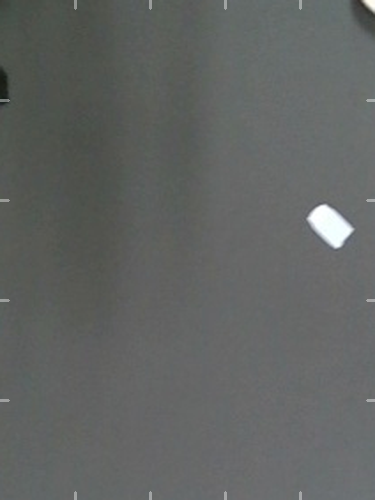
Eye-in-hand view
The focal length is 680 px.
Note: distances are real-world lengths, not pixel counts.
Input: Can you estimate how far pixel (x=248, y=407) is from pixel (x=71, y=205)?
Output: 0.200m
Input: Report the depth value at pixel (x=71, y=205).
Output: 0.525m
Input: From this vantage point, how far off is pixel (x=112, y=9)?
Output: 0.540m
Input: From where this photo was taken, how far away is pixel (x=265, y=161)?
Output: 0.491m
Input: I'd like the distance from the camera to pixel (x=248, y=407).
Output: 0.467m
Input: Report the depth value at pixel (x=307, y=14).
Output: 0.501m
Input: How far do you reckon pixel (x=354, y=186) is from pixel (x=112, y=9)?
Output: 0.227m
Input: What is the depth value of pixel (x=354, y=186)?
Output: 0.472m
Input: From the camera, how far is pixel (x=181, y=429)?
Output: 0.476m
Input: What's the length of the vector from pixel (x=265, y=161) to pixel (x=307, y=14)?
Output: 0.107m
